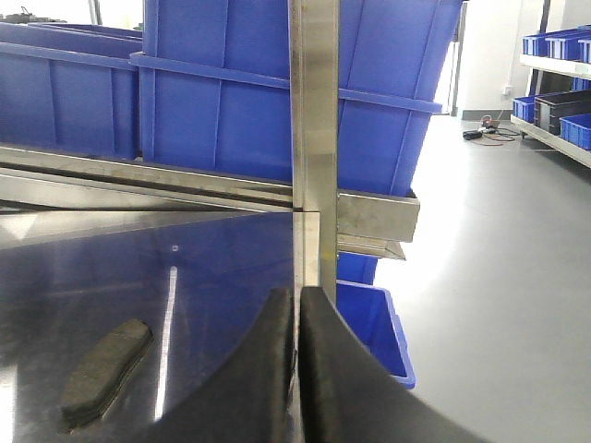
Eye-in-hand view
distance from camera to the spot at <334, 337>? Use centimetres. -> Approx. 9.2 cm.
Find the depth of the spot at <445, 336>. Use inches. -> Approx. 66.1 in.
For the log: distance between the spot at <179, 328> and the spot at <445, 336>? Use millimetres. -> Approx. 1479 mm.
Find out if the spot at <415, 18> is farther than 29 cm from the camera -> Yes.
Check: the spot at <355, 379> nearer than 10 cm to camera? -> Yes.
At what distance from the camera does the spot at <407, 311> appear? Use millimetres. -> Approx. 1830 mm.
